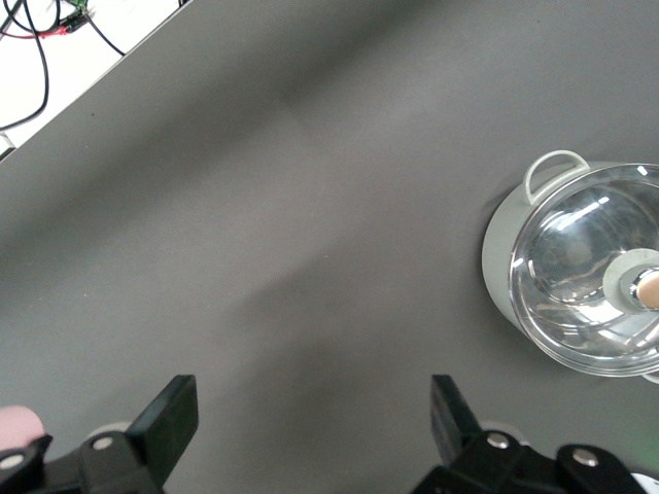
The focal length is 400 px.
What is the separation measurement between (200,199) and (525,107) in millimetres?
478

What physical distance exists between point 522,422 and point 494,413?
45mm

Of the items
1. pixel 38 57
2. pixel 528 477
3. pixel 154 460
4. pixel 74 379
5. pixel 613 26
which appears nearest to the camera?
pixel 528 477

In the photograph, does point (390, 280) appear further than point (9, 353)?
No

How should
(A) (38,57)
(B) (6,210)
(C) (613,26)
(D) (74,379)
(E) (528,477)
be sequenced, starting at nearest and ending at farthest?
(E) (528,477) → (C) (613,26) → (A) (38,57) → (B) (6,210) → (D) (74,379)

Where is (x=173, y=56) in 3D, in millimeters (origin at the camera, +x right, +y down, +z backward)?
(-228, -277, -568)

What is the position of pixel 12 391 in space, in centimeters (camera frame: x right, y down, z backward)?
(-56.0, 25.1, -69.2)

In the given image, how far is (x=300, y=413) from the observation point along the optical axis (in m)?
0.642

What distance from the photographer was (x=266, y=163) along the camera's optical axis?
580 millimetres

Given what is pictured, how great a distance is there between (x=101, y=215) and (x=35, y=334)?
9.78 inches

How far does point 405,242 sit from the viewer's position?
1.900ft

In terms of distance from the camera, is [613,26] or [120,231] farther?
[120,231]

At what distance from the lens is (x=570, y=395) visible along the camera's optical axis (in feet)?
1.947

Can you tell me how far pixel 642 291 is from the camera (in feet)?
1.226

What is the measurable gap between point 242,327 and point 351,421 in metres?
0.230

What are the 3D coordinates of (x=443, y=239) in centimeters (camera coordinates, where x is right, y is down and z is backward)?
(15.9, -1.3, -57.3)

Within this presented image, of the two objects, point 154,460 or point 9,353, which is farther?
point 9,353

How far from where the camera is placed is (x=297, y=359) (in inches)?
24.70

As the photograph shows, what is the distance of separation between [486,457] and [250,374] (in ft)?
1.926

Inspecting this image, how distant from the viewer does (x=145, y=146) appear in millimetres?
595

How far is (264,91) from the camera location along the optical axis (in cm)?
56.4

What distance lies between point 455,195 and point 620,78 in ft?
0.833

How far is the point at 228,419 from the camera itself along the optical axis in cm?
65.7
